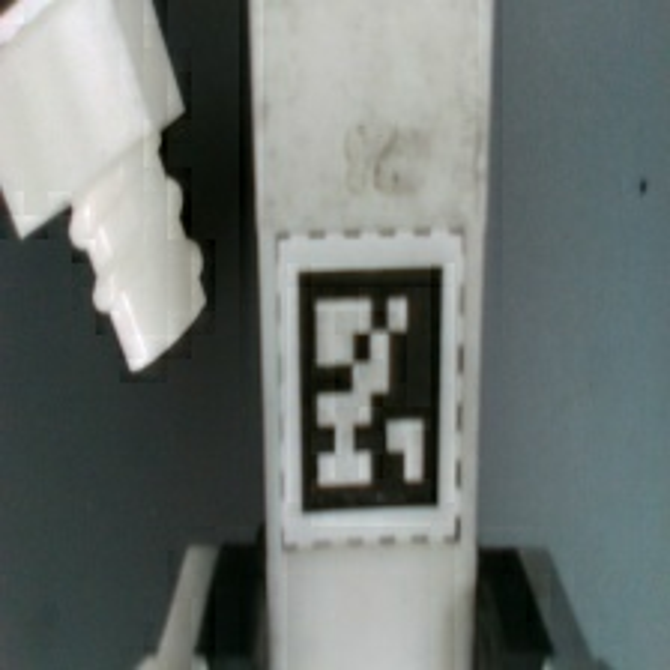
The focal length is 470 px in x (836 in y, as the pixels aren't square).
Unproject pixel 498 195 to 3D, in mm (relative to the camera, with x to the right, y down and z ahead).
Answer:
(47, -22, 140)

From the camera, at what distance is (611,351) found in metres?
0.151

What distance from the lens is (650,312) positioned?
0.492 ft

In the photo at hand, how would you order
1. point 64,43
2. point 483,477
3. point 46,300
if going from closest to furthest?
point 64,43
point 46,300
point 483,477

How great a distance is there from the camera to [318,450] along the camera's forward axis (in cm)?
10.4

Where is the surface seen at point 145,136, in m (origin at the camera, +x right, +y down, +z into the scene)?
(-0.046, -0.025, 0.111)

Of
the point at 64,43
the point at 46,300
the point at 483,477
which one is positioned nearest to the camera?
the point at 64,43

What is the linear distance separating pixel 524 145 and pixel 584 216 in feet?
0.077

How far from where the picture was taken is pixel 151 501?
0.146m

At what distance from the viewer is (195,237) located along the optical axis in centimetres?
13.4

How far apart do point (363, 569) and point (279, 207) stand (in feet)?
0.162

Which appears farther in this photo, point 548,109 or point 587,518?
point 587,518

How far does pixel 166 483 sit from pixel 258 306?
4.3 cm

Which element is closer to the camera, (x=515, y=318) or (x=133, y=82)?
(x=133, y=82)

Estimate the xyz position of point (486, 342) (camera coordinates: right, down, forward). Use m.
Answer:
(0.045, 0.002, 0.147)

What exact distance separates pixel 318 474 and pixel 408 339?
0.026 meters

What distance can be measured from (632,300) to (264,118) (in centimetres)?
12.1

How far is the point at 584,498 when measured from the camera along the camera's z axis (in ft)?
0.521

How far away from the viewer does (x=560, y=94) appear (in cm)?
13.6

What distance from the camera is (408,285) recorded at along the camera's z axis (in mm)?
101

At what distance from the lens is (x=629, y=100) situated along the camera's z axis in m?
0.138

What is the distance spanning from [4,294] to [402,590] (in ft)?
0.384

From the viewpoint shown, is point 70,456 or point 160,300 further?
point 70,456
